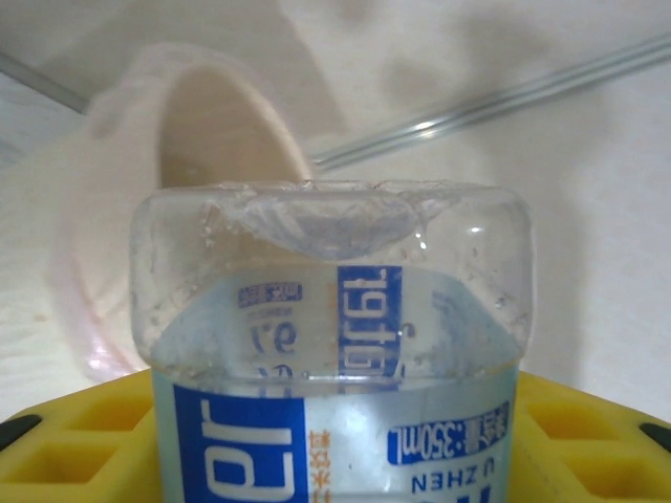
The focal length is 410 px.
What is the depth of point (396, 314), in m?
0.06
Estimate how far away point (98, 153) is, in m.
0.21
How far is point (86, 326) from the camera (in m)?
0.21
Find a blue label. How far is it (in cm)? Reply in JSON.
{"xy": [241, 444], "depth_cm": 5.5}
